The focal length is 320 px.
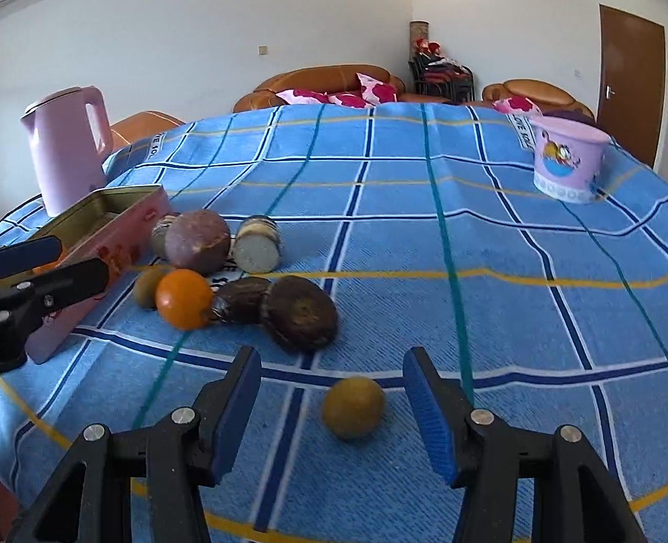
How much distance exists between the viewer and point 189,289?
0.169m

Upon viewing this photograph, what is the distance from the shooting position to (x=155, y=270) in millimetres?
197

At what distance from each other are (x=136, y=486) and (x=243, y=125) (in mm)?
497

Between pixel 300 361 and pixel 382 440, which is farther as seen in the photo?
pixel 300 361

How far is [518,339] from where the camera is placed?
0.150 meters

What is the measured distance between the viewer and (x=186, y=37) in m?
1.783

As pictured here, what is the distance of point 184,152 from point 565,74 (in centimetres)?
417.5

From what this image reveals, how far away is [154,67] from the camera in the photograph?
1.743 metres

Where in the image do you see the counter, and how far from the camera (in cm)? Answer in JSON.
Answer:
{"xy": [430, 224], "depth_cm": 24.8}

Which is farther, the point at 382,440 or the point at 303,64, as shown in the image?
the point at 303,64

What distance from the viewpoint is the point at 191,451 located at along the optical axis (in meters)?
0.063

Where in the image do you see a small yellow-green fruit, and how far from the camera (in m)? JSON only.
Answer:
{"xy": [352, 407], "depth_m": 0.115}

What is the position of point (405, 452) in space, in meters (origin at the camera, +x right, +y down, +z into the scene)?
(0.029, 0.073, 0.113)

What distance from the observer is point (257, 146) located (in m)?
0.437

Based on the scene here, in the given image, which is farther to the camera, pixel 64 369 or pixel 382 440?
pixel 64 369

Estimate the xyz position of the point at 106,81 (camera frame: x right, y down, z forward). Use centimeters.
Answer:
(-161.4, -135.2, 152.5)

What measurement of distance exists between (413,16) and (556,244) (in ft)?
15.712

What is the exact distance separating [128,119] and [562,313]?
163.3 centimetres

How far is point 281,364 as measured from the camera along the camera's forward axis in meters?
0.155
